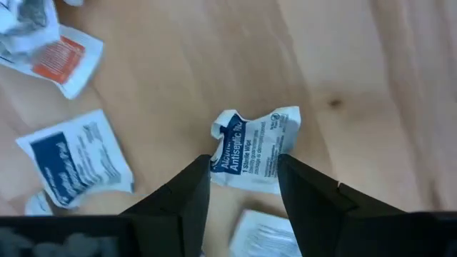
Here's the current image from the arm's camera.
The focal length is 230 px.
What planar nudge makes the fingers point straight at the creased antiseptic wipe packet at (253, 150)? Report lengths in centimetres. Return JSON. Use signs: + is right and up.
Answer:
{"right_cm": 0, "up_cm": 1}
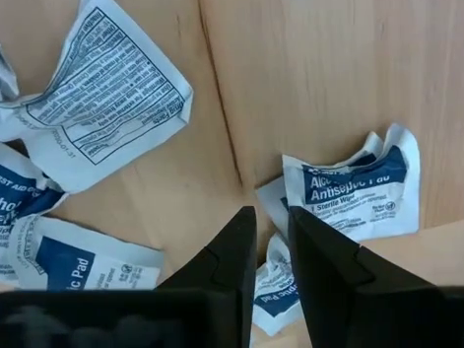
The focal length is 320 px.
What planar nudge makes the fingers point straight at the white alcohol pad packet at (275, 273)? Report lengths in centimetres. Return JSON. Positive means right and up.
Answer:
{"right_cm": 0, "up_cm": -3}
